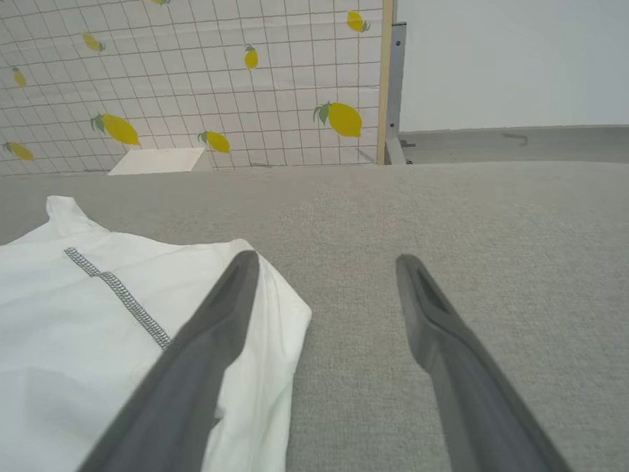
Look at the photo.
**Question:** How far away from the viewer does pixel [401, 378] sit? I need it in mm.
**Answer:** It's 206 mm away.

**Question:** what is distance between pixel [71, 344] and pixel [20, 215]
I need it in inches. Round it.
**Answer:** Just about 11 in.

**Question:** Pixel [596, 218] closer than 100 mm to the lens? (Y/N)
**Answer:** N.

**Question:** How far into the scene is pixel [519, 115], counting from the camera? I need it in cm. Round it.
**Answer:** 102 cm from the camera.

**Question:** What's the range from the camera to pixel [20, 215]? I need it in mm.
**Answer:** 373 mm or so.

